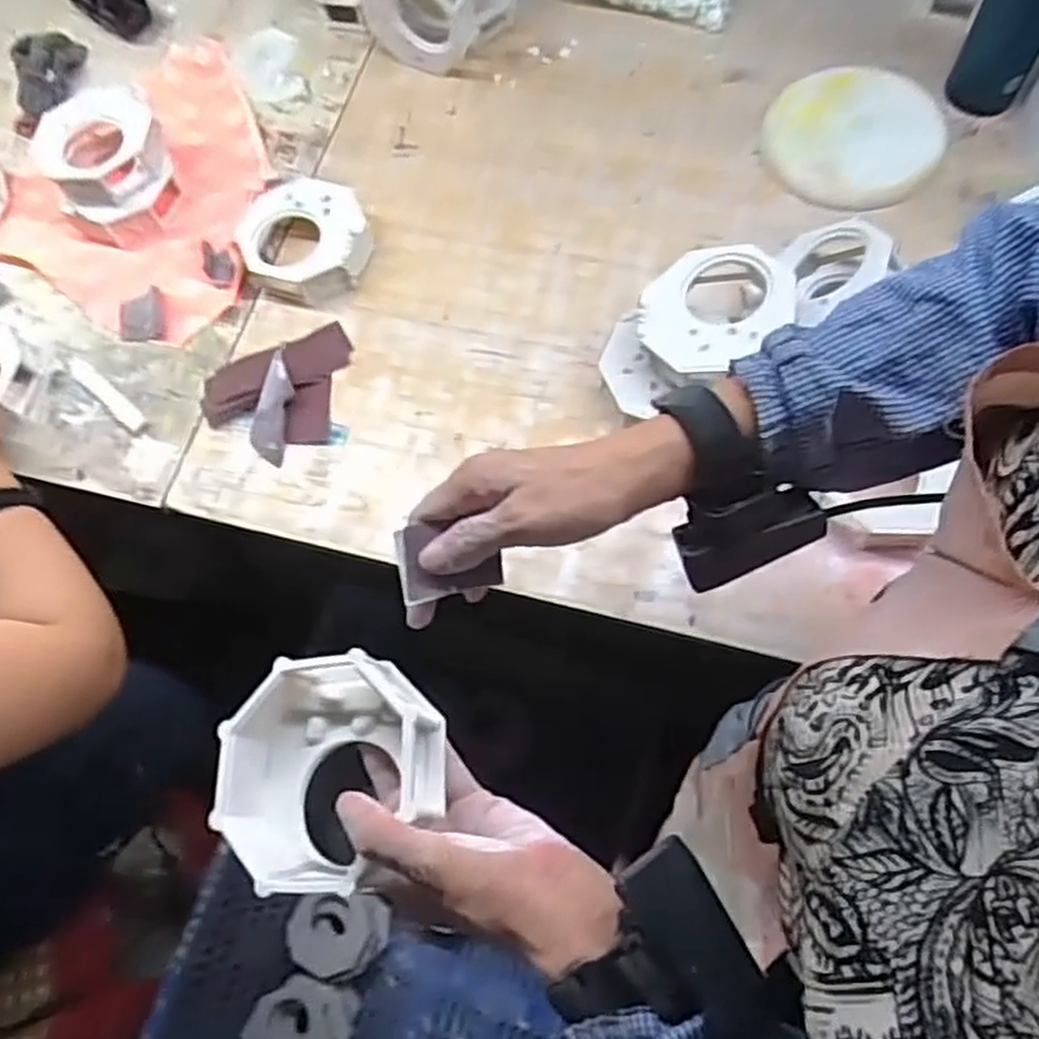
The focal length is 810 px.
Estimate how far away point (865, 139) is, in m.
0.78
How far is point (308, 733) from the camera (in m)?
0.39
